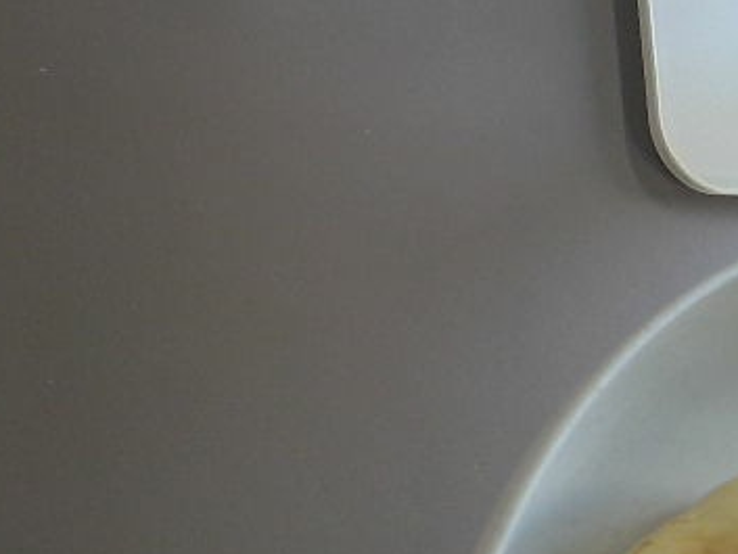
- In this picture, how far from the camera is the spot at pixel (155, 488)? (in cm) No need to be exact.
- About 35 cm.
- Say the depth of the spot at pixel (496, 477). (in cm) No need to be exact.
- Roughly 40 cm from the viewpoint.
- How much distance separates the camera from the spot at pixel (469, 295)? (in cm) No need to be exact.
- It's roughly 41 cm from the lens.
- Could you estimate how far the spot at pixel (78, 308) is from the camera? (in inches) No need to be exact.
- It's roughly 14 in from the lens.
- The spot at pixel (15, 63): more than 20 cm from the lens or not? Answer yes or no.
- Yes.
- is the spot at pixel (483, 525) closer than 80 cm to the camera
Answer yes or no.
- Yes.
